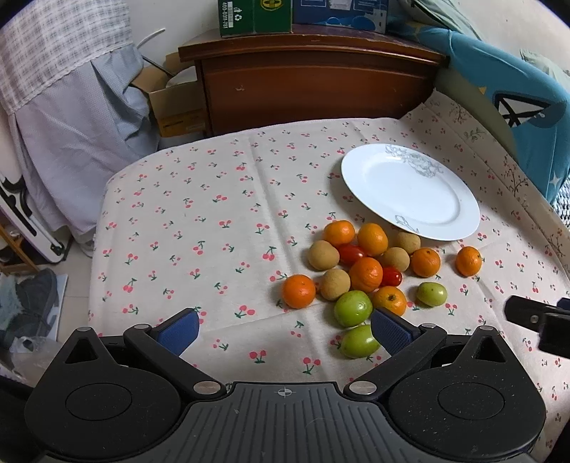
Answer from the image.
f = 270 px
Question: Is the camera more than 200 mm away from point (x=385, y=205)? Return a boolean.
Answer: True

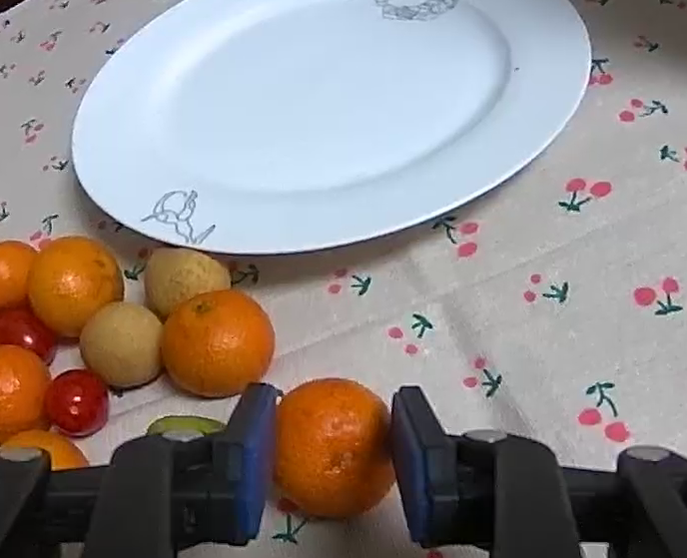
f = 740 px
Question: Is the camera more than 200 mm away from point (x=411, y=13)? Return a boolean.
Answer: True

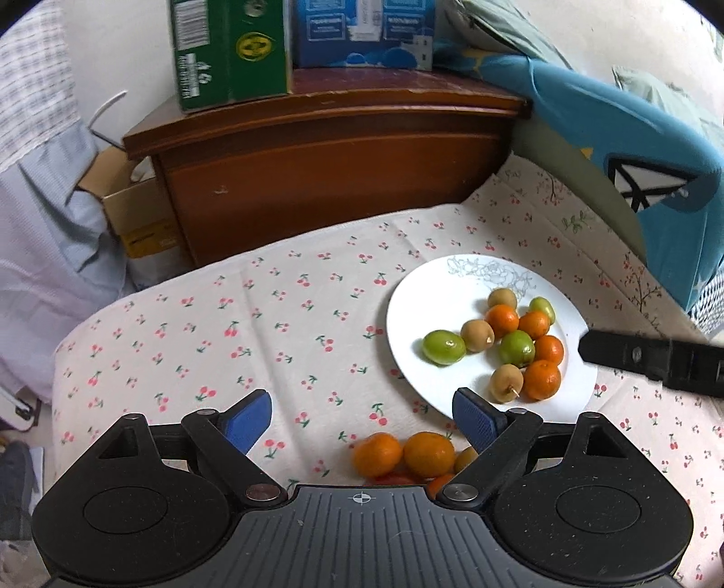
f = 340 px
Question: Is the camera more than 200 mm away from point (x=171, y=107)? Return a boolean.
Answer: True

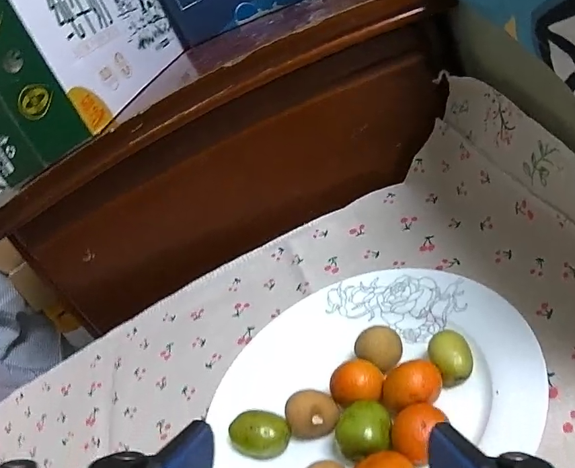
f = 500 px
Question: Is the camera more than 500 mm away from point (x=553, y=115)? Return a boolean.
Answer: False

